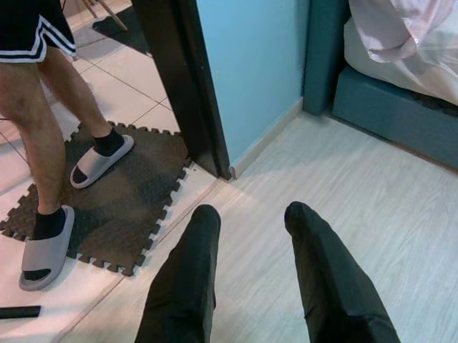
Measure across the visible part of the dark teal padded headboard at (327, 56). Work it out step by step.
True size ~ 11.4 cm
Endpoints: (306, 55), (343, 58)
Size in the image = sqrt((343 - 306)**2 + (58 - 55)**2) = 37 px
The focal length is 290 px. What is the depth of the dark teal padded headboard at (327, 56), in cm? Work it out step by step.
Distance from the camera = focal length * true size / size in the image = 290 * 11.4 / 37 = 89.4 cm
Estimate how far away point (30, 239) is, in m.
0.83
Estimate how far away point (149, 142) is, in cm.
108.8
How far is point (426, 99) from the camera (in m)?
0.81
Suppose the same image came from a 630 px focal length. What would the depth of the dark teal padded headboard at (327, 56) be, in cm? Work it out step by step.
Distance from the camera = focal length * true size / size in the image = 630 * 11.4 / 37 = 194.1 cm
